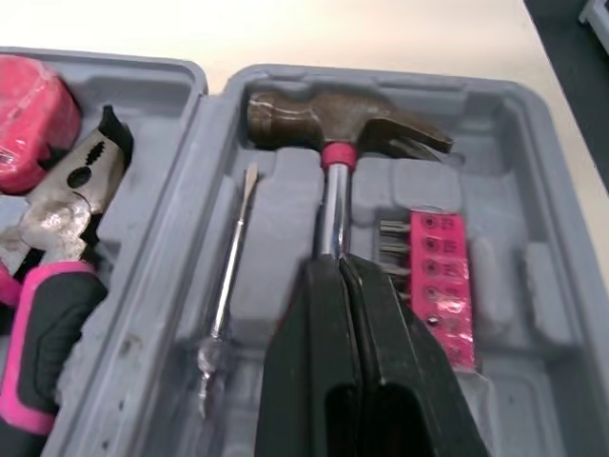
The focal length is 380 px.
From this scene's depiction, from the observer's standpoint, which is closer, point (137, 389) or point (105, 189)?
point (137, 389)

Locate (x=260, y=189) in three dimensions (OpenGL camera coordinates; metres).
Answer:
(-0.014, 0.013, -0.121)

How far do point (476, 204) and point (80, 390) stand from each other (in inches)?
4.93

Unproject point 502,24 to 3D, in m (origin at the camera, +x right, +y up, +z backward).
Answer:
(0.106, 0.109, -0.196)

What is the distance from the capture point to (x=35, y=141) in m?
0.134

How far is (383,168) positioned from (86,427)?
0.107m

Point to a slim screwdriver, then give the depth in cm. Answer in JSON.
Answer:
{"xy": [228, 277], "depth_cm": 10.7}

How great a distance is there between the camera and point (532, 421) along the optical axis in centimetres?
9.4

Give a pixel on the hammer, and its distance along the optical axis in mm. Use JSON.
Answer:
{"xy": [333, 129], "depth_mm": 132}

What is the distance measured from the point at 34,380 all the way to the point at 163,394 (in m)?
0.032

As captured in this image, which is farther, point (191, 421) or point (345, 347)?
point (191, 421)

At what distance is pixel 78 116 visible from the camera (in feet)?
0.497

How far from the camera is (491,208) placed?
124 mm

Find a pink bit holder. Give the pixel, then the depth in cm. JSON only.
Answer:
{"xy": [441, 277], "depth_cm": 10.3}

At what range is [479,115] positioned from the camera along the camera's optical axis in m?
0.145

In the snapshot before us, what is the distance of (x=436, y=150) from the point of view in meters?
0.128

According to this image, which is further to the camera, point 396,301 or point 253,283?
point 253,283

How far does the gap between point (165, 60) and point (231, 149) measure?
53 mm

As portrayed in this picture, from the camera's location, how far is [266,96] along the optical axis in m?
0.140

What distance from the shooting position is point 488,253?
0.360 ft
